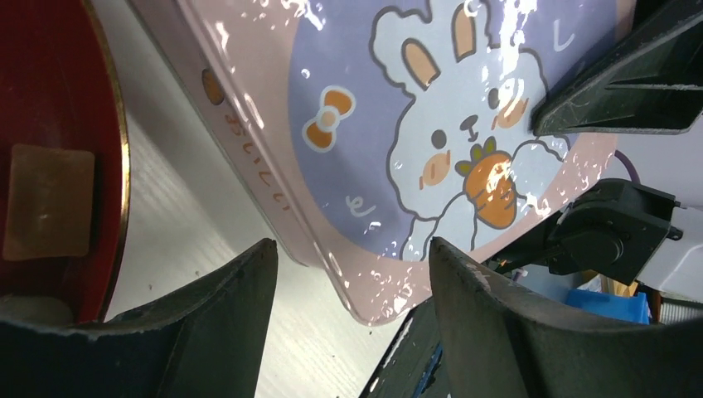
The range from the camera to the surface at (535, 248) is 13 in.
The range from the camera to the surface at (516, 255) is 14 in.
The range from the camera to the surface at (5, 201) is 5 in.
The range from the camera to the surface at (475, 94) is 6 in.
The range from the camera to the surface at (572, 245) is 12 in.
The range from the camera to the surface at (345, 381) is 10 in.
